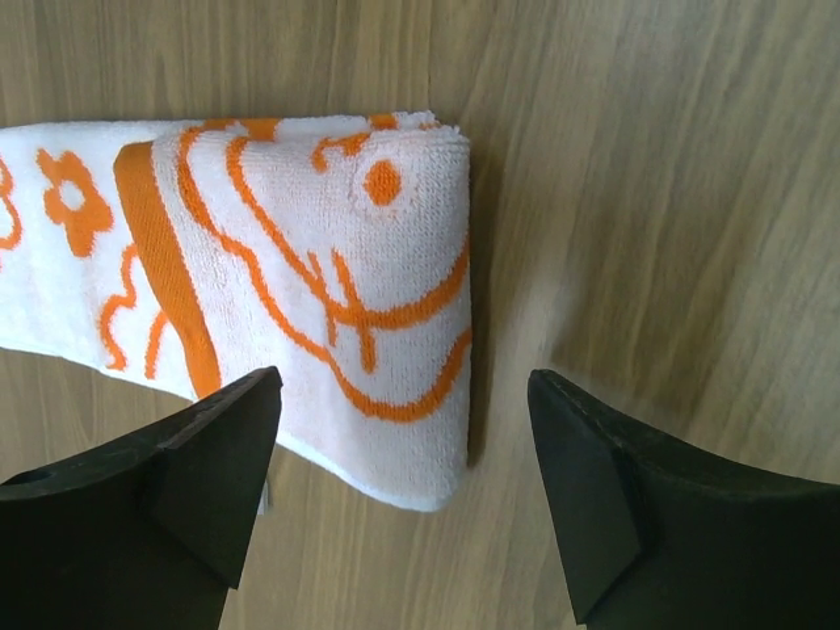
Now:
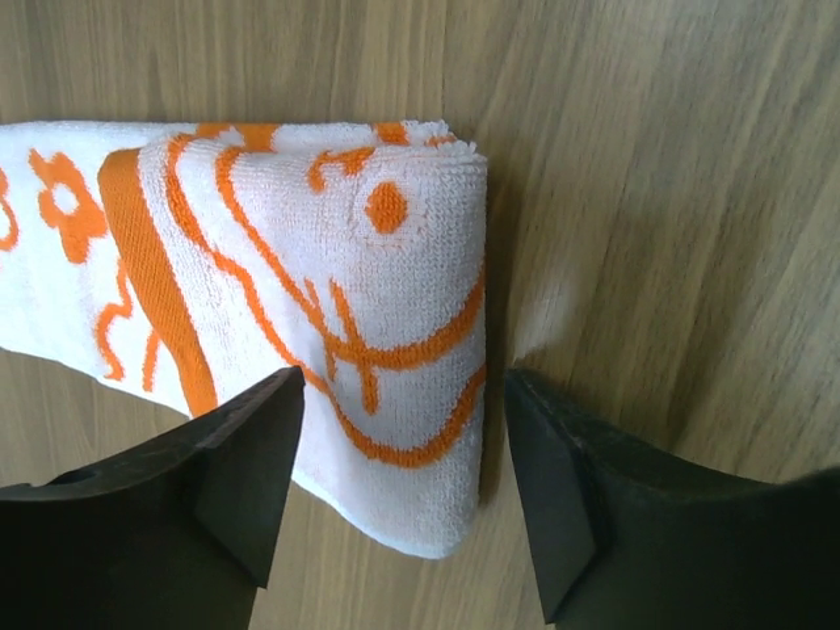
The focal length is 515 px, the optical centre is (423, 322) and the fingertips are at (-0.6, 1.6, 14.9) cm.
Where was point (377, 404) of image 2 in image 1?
[375, 364]
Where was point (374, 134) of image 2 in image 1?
[368, 124]
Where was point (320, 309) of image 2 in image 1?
[322, 278]
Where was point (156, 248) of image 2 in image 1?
[167, 233]
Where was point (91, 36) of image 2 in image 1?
[99, 43]
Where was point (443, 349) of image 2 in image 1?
[433, 309]
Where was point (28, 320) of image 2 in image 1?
[28, 317]
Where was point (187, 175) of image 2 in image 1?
[198, 163]
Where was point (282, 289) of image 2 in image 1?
[286, 264]
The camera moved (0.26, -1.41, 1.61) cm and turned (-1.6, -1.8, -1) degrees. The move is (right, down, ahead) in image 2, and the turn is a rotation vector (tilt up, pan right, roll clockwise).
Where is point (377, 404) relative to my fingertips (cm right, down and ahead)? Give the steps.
Match in image 1: (375, 364)
Lens distortion: small
With the camera's turn undone = (375, 364) rotated by (1.6, 1.8, 1) degrees = (391, 349)
Disparity in y = 349 - 404 = -55 px
Pixels from centre = 349 - 322 = 27 px
Depth = (focal length × move down - pixels from centre × move ahead) / disparity = (515 × (-1.41) - 27 × 1.61) / (-55) = (-726.15 - 43.47) / (-55) = -769.62 / (-55) = 14.0 cm
Right of the camera = (x - centre x) × depth / focal length = (377 - 423) × 14.0 / 515 = -1.3 cm
Down from the camera = (y - centre y) × depth / focal length = (404 - 322) × 14.0 / 515 = 2.2 cm
From the fingertips = (right, down, depth) - fingertips = (-1.3, 2.2, 14.0) - (-0.6, 1.6, 14.9) = (-0.7, 0.6, -0.9) cm
Between the fingers? yes
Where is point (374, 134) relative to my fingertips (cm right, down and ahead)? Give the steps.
Match in image 1: (368, 124)
Lens distortion: small
With the camera's turn undone = (368, 124) rotated by (1.6, 1.8, 1) degrees = (387, 107)
Disparity in y = 107 - 134 = -27 px
Pixels from centre = 107 - 322 = -215 px
Depth = (focal length × move down - pixels from centre × move ahead) / disparity = (515 × (-1.41) - (-215) × 1.61) / (-27) = (-726.15 - (-346.15)) / (-27) = -380 / (-27) = 14.1 cm
Right of the camera = (x - centre x) × depth / focal length = (374 - 423) × 14.1 / 515 = -1.3 cm
Down from the camera = (y - centre y) × depth / focal length = (134 - 322) × 14.1 / 515 = -5.1 cm
From the fingertips = (right, down, depth) - fingertips = (-1.3, -5.1, 14.1) - (-0.6, 1.6, 14.9) = (-0.7, -6.7, -0.8) cm
Between the fingers? no
